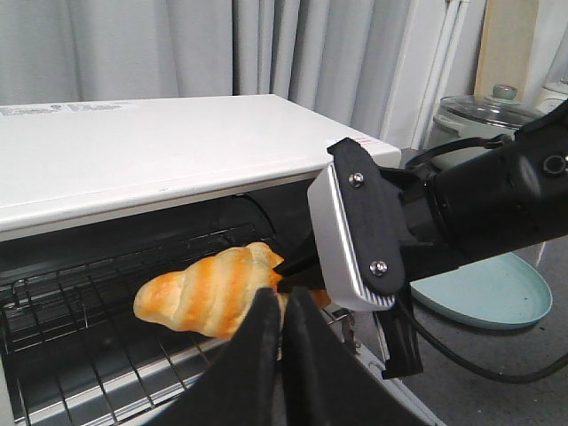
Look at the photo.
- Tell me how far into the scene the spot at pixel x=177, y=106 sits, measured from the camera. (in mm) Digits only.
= 459
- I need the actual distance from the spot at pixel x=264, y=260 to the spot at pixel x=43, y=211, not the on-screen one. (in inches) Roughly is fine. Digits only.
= 7
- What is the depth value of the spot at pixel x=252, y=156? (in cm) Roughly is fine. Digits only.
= 35
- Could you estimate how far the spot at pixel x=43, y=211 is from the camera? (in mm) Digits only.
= 238
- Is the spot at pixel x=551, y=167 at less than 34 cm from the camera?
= yep
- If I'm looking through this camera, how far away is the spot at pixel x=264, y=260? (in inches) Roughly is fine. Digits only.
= 14
